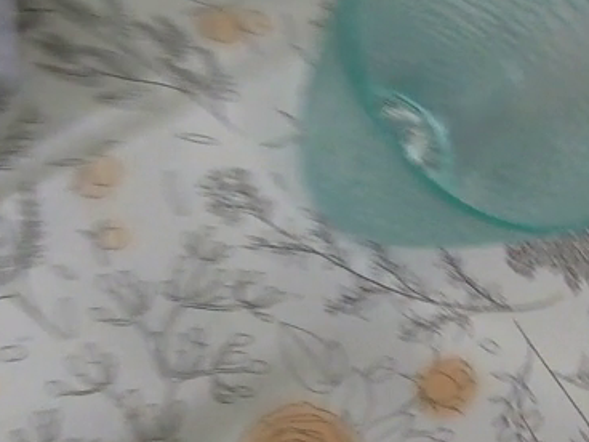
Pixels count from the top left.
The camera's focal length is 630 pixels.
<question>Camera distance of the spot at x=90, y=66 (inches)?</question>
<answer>Roughly 7.8 inches from the viewpoint.</answer>
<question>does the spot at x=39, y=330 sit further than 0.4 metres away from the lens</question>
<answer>no</answer>
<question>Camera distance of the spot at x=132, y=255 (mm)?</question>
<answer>192 millimetres, roughly.</answer>
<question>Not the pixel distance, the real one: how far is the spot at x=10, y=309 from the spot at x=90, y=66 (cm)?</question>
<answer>Somewhere around 7.5 centimetres.</answer>
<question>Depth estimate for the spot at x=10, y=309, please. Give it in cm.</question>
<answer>Roughly 18.3 centimetres.</answer>
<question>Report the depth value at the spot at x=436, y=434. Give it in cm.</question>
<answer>The camera is 20.1 centimetres from the spot at x=436, y=434.</answer>
